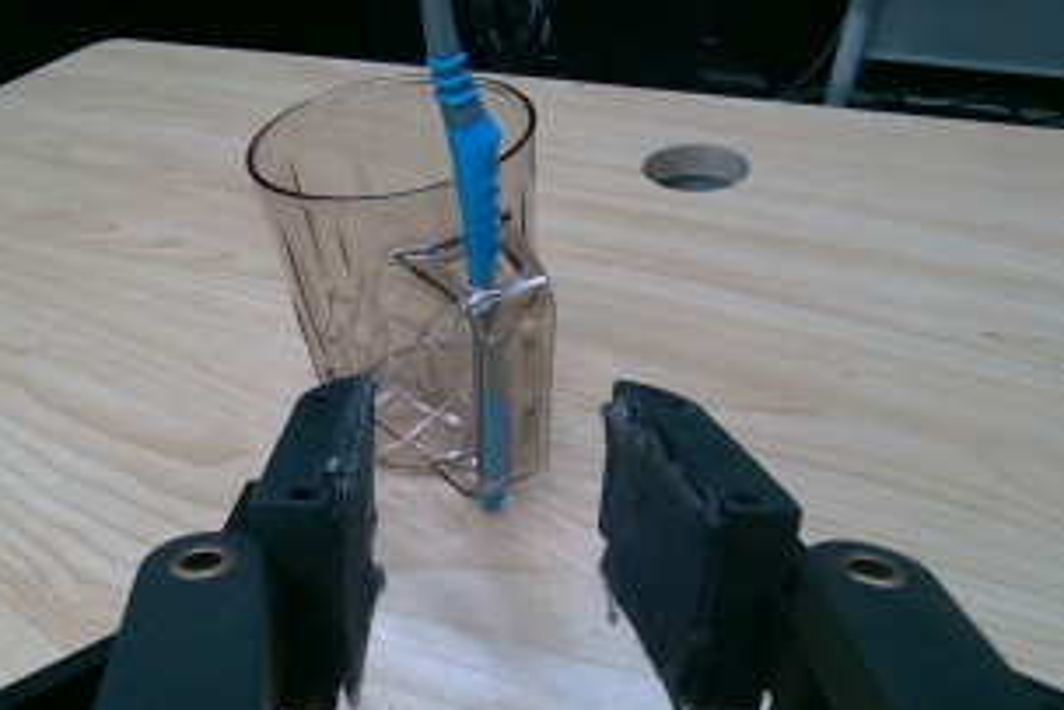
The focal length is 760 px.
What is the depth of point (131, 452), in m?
0.272
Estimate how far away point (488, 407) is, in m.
0.187
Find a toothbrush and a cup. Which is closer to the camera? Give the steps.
Toothbrush: at (474, 134), depth ≈ 15.7 cm
Cup: at (351, 155), depth ≈ 23.8 cm
Comparison: 15.7 < 23.8
Answer: toothbrush
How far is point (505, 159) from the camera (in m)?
0.180
